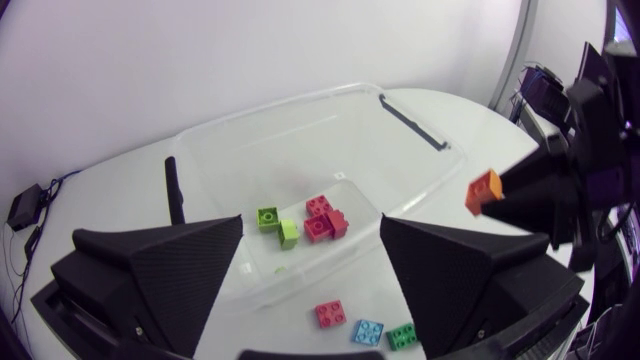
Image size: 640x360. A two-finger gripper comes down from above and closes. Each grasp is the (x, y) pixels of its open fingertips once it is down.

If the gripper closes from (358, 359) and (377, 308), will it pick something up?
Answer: Yes

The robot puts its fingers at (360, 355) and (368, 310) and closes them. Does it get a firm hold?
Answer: Yes

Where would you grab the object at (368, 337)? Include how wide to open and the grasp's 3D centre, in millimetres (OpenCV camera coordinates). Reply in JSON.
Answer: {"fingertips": [[354, 312], [379, 351]], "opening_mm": 67, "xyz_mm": [72, 216, 224]}

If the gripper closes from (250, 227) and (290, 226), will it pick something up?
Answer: No

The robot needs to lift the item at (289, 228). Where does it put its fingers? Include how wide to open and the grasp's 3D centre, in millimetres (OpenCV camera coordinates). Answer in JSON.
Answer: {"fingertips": [[267, 243], [304, 227]], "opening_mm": 60, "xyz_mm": [-35, 107, 322]}

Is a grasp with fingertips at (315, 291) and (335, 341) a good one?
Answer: Yes

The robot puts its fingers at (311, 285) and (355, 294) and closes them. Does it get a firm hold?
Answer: No

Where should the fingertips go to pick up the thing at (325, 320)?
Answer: [[309, 319], [349, 309]]

